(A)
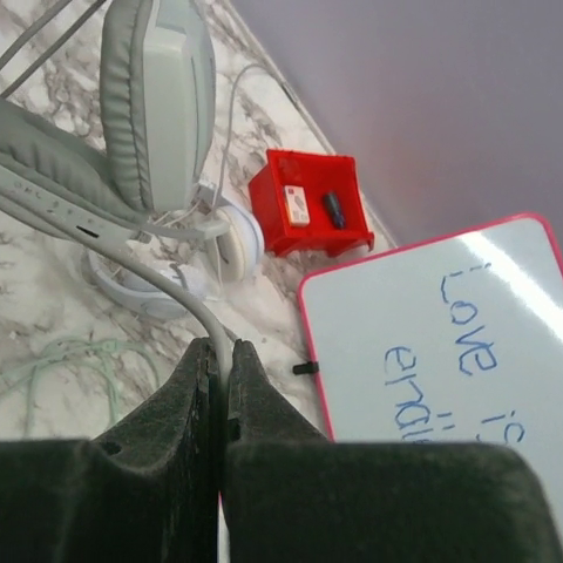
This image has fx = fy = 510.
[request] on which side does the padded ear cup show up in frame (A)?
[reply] Left.
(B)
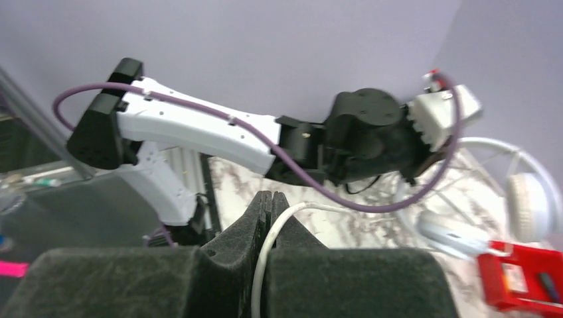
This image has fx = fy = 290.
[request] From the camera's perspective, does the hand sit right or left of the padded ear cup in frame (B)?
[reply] Left.
